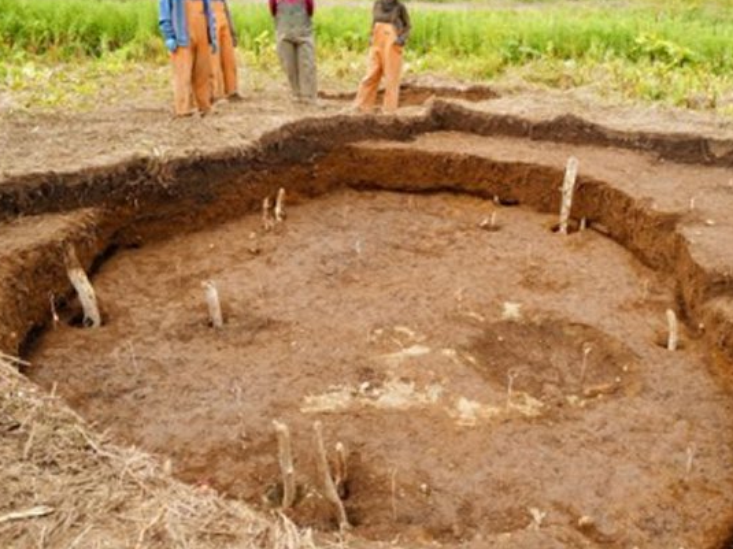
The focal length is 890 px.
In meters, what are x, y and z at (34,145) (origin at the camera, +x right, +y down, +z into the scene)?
(-2.66, -1.04, 7.30)

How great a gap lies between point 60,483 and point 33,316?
253 centimetres

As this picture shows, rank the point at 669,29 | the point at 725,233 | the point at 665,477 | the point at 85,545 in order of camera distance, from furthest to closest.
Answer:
the point at 669,29
the point at 725,233
the point at 665,477
the point at 85,545

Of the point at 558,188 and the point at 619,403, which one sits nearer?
the point at 619,403

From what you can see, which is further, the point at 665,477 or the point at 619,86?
the point at 619,86

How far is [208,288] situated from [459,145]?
3.66 metres

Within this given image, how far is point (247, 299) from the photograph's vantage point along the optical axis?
6.21 metres

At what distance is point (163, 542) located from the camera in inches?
121

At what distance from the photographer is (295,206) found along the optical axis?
8068mm

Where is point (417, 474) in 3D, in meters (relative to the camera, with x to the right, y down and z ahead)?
(0.25, 0.97, 4.34)

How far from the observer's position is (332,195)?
8.36 metres

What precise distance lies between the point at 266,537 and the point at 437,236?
459cm

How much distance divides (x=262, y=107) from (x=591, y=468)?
6.20 meters

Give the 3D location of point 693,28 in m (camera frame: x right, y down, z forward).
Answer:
(5.53, -4.17, 14.81)

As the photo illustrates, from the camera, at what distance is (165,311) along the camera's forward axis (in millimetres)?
6080

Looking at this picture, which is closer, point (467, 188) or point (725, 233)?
point (725, 233)

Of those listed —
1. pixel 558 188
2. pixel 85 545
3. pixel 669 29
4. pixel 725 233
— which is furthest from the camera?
pixel 669 29

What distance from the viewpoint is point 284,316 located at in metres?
5.98

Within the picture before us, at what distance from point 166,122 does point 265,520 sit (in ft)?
18.7

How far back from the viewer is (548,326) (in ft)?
19.4

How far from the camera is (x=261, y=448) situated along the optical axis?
4590 mm

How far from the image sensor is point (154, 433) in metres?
4.77

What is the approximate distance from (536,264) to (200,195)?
2.78 metres
